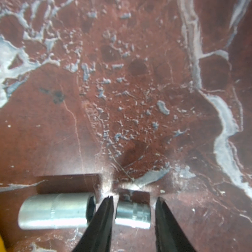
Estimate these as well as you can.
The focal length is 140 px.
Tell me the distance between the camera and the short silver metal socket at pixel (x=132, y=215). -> Around 0.094 m
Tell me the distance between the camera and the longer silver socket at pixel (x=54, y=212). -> Around 0.095 m
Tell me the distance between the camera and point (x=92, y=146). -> Around 0.100 m
